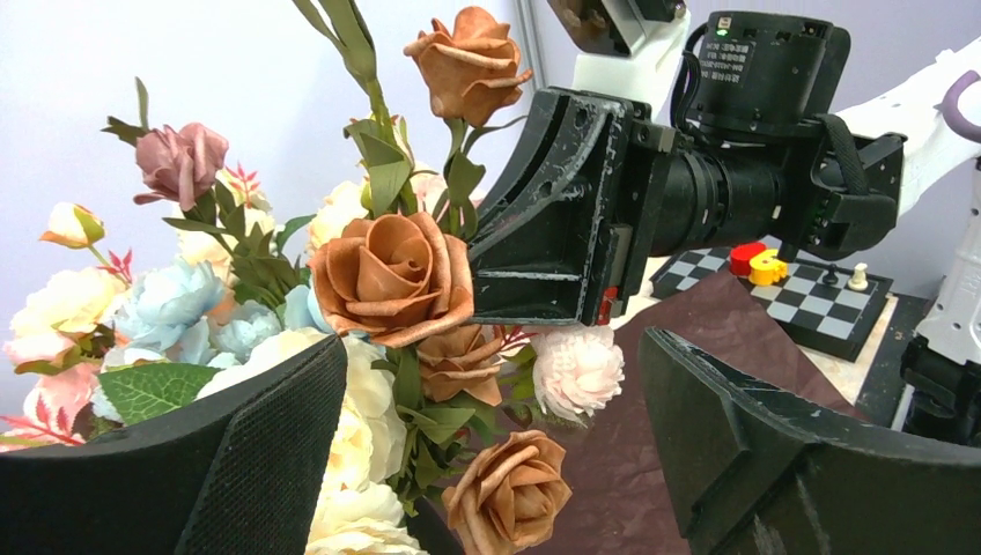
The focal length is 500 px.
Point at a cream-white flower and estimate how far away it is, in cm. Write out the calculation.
Location: (577, 372)
Edges: (533, 375), (621, 369)
Apparent size = √((621 − 533)² + (375 − 369)²) = 88 px
Actual size ≈ 4.2 cm
Depth = focal length × actual size / apparent size = 500 × 4.2 / 88 = 23.9 cm
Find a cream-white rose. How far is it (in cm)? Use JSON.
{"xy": [80, 297], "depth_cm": 31.5}
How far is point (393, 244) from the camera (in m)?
0.162
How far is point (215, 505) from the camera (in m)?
0.078
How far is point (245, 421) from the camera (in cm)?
8.7
